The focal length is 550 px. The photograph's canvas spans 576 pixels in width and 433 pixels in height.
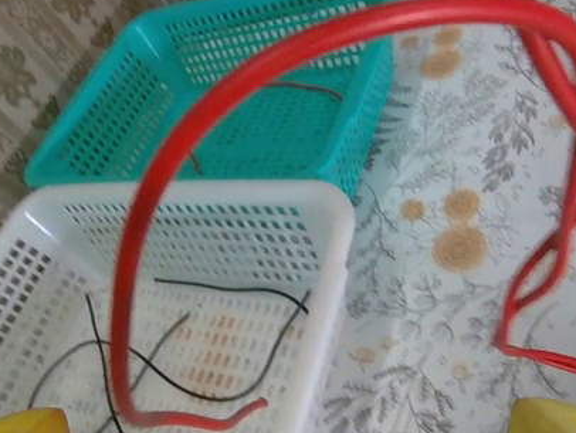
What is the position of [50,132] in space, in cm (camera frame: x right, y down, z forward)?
(-25.2, -8.8, 58.0)

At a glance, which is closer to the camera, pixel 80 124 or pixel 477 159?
pixel 477 159

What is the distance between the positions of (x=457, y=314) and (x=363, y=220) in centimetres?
12.0

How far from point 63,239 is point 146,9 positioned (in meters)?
0.40

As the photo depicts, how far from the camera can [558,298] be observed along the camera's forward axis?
362mm

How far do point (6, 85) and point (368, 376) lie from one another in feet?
1.61

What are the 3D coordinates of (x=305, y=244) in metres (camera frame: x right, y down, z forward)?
(0.013, 0.021, 0.397)

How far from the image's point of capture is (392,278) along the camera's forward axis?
425 mm

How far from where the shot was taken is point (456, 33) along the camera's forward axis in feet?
1.85

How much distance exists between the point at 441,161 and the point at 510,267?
0.12 metres

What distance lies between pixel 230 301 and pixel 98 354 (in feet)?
0.45

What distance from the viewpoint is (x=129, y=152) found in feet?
2.12

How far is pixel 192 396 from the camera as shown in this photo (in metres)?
0.43

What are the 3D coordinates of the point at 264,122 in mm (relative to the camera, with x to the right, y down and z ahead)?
(-26, -102, 605)

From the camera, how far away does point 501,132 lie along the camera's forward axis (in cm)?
46.4

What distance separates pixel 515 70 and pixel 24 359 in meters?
0.52

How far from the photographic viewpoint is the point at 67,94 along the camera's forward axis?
66.1cm

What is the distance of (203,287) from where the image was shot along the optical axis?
0.49 metres

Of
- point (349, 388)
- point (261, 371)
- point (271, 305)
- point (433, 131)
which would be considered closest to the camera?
point (349, 388)

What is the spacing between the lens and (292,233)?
0.39 m

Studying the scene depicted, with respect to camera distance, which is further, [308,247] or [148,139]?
[148,139]

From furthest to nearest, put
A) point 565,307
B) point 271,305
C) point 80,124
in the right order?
point 80,124 → point 271,305 → point 565,307

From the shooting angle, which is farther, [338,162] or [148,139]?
[148,139]
